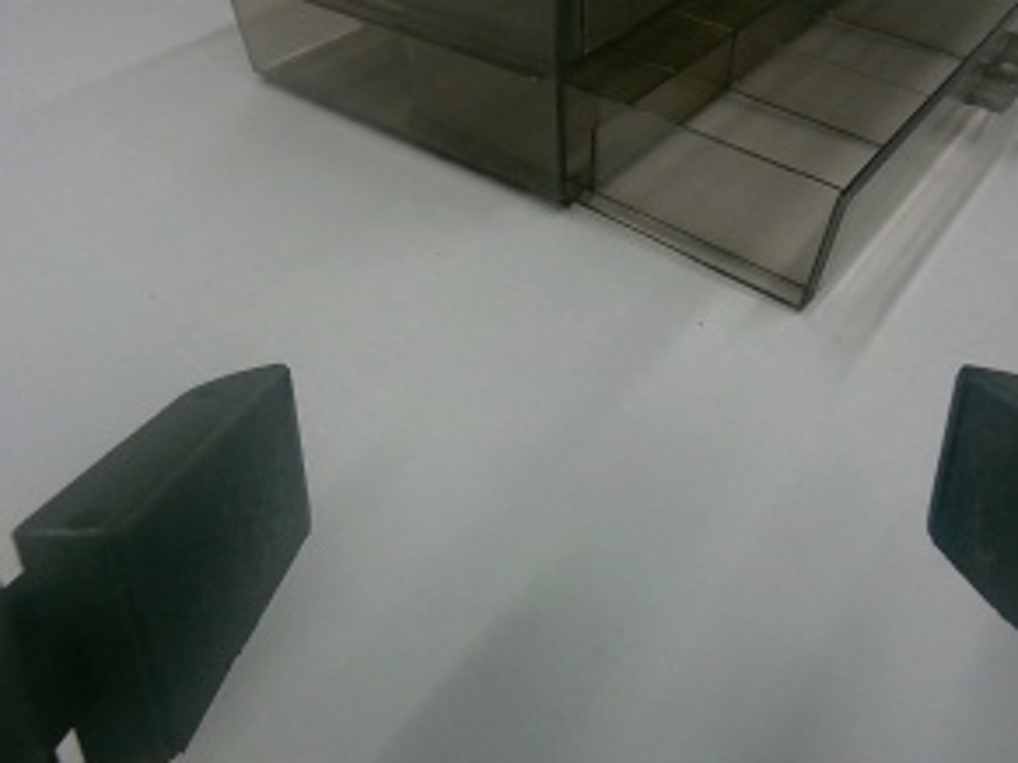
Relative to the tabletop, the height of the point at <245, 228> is 0.0 centimetres.
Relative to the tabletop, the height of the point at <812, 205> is 2.5 centimetres.
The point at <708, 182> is 2.0 centimetres above the tabletop.
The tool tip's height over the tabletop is 3.3 centimetres.
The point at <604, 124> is 2.3 centimetres above the tabletop.
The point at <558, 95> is 3.4 centimetres above the tabletop.
